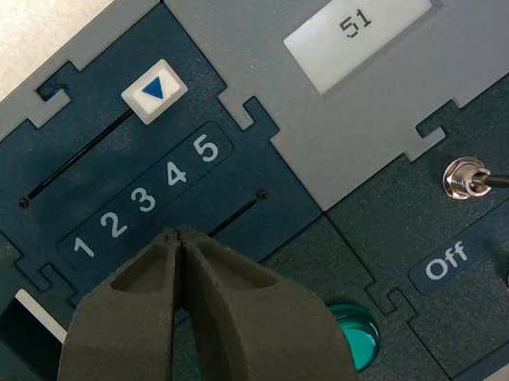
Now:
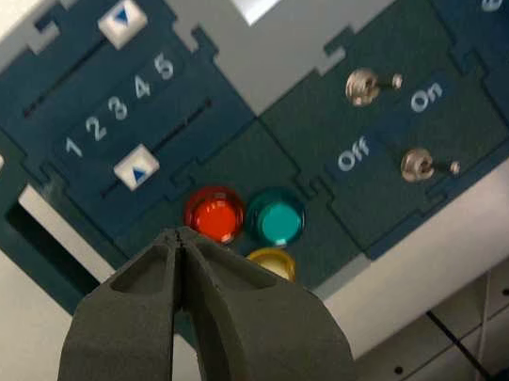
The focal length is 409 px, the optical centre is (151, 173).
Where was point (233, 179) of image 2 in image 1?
hidden
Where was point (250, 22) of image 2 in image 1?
[323, 92]
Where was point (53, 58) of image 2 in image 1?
[60, 134]
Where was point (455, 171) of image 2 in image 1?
out of view
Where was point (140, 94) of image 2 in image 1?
[173, 181]
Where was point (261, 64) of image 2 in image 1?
[333, 146]
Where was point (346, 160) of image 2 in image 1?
[437, 268]
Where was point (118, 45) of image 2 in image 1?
[147, 122]
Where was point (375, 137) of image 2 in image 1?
[477, 240]
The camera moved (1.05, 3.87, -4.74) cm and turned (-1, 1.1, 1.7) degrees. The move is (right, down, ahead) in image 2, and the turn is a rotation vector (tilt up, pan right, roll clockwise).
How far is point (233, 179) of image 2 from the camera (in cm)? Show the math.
Same point in image 1: hidden, so can't triangulate
Depth by eye ≈ 21.2 cm
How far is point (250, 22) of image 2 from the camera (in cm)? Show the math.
Same point in image 1: (323, 92)
Lens distortion: small
With the camera's turn undone = (323, 92) rotated by (1, -1.1, -1.7) degrees = (312, 80)
Shift in x = 312 − 250 = 62 px
Pixels from centre = 312 − 151 = 161 px
Depth = (focal length × move right − pixels from centre × move ahead) / shift = (409 × 1.05 − 161 × (-4.74)) / 62 = (429.45 − (-763.14)) / 62 = 1192.59 / 62 = 19.2 cm
